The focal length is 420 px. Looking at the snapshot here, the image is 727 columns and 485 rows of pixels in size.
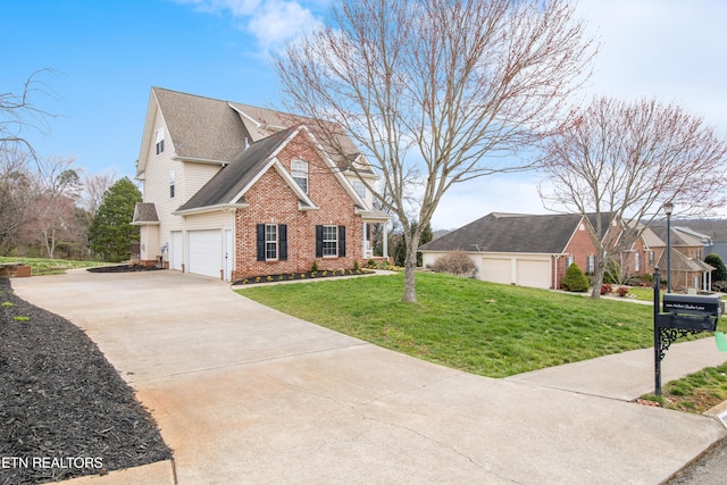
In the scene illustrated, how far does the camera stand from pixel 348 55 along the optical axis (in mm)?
9594

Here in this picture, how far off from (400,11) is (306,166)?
983 cm

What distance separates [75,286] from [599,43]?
16.9 metres

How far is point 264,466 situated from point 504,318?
731cm

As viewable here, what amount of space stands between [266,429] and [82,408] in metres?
1.76

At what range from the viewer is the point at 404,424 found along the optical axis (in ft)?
13.3

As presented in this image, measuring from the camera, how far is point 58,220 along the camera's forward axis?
1406 inches

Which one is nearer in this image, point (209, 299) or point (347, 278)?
point (209, 299)

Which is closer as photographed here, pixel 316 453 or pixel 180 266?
pixel 316 453

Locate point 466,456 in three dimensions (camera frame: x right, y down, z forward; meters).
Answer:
(0.85, 1.77, 3.46)

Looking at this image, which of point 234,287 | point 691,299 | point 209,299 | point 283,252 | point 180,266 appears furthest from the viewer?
point 180,266

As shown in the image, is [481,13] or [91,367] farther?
[481,13]

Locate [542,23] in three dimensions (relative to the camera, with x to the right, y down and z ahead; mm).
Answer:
(3753, -4599, 8758)

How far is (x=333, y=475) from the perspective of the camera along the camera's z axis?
312 cm

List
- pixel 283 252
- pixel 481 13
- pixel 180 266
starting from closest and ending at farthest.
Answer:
pixel 481 13 < pixel 283 252 < pixel 180 266

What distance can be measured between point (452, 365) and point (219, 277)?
12.3 meters

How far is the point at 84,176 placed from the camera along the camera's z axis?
140 feet

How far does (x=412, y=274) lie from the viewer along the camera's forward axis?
1024 centimetres

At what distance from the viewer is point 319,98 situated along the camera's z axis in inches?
395

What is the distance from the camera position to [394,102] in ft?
32.9

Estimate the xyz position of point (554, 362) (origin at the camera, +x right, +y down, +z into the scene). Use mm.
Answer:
(3034, 1908, 6617)

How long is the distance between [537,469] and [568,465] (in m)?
0.31

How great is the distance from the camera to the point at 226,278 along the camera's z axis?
1570 centimetres
